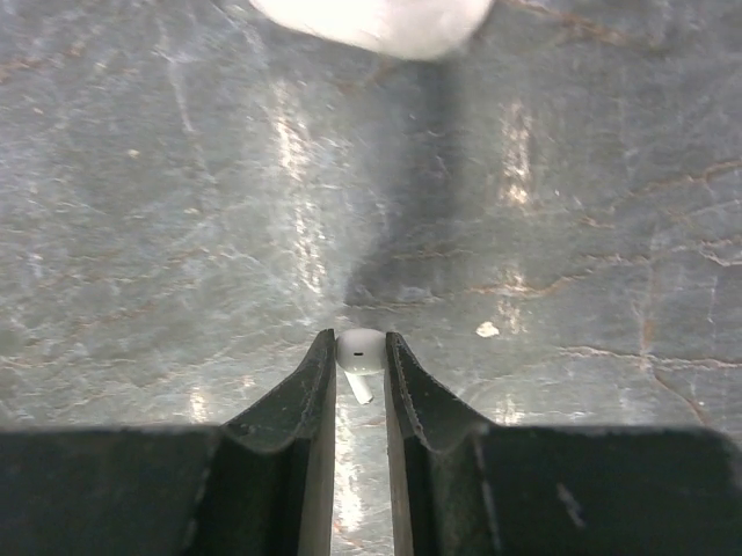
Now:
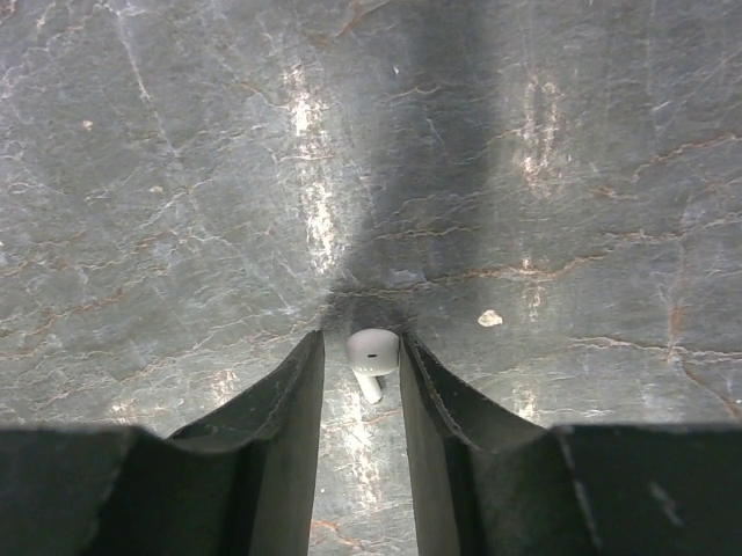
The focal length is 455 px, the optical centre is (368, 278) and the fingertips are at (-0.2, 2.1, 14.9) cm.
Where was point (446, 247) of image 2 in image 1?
[451, 266]
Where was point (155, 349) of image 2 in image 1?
[178, 357]
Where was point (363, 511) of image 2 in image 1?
[365, 512]
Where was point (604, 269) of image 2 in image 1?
[586, 287]
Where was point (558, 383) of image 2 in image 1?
[546, 388]
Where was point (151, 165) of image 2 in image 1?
[189, 189]
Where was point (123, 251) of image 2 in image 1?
[156, 266]
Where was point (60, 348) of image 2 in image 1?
[85, 356]
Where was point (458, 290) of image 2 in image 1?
[460, 304]
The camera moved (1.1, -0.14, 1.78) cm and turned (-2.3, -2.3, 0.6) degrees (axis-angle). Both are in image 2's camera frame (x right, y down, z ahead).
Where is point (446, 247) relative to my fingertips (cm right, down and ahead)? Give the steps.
Same point in image 1: (451, 266)
Lens distortion: small
With the camera's turn undone = (451, 266) rotated by (2.3, 2.3, -0.6) degrees = (470, 247)
Parallax in x = 470 - 446 = 24 px
Pixels from centre = 470 - 368 = 102 px
Depth = (focal length * move right - pixels from centre * move ahead) / parallax = (455 * 1.1 - 102 * 1.78) / 24 = (500.5 - 181.56) / 24 = 318.94 / 24 = 13.3 cm
Right of the camera = (x - centre x) * depth / focal length = (446 - 368) * 13.3 / 455 = 2.3 cm
Down from the camera = (y - centre y) * depth / focal length = (247 - 278) * 13.3 / 455 = -0.9 cm
Offset = (right, down, depth) - fingertips = (2.3, -0.9, 13.3) - (-0.2, 2.1, 14.9) = (2.5, -3.0, -1.6) cm
Is that point where the fingertips would close? no
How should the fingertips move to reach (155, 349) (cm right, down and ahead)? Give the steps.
Same point in image 1: (178, 357)
Lens distortion: small
With the camera's turn undone = (178, 357) rotated by (2.3, 2.3, -0.6) degrees = (201, 339)
Parallax in x = 201 - 155 = 46 px
Pixels from centre = 201 - 368 = -167 px
Depth = (focal length * move right - pixels from centre * move ahead) / parallax = (455 * 1.1 - (-167) * 1.78) / 46 = (500.5 - (-297.26)) / 46 = 797.76 / 46 = 17.3 cm
Right of the camera = (x - centre x) * depth / focal length = (155 - 368) * 17.3 / 455 = -8.1 cm
Down from the camera = (y - centre y) * depth / focal length = (349 - 278) * 17.3 / 455 = 2.7 cm
Offset = (right, down, depth) - fingertips = (-8.1, 2.7, 17.3) - (-0.2, 2.1, 14.9) = (-7.9, 0.6, 2.4) cm
Is that point where the fingertips would close? no
